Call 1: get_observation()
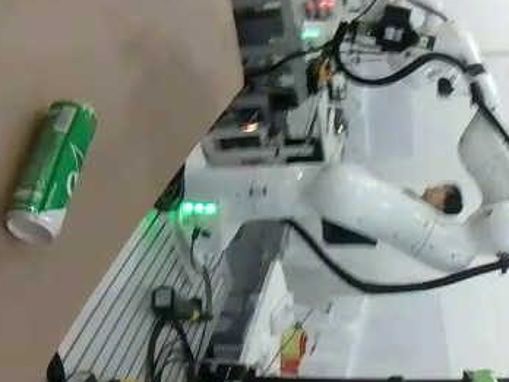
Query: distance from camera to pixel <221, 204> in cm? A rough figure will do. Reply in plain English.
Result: The scene depth at pixel <221, 204> is 106 centimetres.
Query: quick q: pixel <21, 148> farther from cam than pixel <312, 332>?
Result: Nope
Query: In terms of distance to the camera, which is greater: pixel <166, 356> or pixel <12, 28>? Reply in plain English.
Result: Of pixel <166, 356> and pixel <12, 28>, the one with the larger depth is pixel <166, 356>.
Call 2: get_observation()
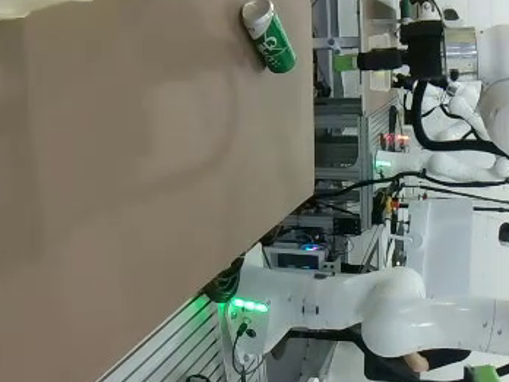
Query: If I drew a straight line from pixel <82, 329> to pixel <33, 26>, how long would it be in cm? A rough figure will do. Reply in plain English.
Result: Measured in 3D, the distance from pixel <82, 329> to pixel <33, 26> is 30 centimetres.
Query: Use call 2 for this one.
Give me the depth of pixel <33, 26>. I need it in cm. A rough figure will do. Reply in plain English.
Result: The camera sees pixel <33, 26> at a depth of 43 centimetres.
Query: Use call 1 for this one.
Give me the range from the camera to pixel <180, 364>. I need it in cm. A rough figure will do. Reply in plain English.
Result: Measured from the camera, pixel <180, 364> is 103 centimetres away.
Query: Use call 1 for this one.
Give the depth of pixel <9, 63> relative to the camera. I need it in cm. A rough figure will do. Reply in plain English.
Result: The z-distance from the camera to pixel <9, 63> is 50 centimetres.
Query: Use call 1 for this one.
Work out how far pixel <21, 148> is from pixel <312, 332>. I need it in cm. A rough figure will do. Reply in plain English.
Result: The actual distance between pixel <21, 148> and pixel <312, 332> is close to 122 centimetres.
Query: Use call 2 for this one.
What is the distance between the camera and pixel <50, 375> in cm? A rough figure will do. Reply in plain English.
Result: Looking through the camera, pixel <50, 375> is about 46 centimetres away.
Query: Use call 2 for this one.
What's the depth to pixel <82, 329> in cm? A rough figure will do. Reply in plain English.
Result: In camera coordinates, pixel <82, 329> has a depth of 52 centimetres.
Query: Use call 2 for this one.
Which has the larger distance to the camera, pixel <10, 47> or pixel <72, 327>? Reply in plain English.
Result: When pixel <10, 47> and pixel <72, 327> are compared by camera distance, the farther is pixel <72, 327>.
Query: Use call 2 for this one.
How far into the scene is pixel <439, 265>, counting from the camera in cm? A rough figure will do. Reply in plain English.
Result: Looking through the camera, pixel <439, 265> is about 291 centimetres away.
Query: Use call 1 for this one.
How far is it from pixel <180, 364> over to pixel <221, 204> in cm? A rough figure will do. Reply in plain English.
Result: A string stretched from pixel <180, 364> to pixel <221, 204> would measure 33 centimetres.
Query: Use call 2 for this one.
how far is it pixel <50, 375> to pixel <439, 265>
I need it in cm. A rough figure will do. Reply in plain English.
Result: Pixel <439, 265> lies at a distance from pixel <50, 375> of about 277 centimetres.
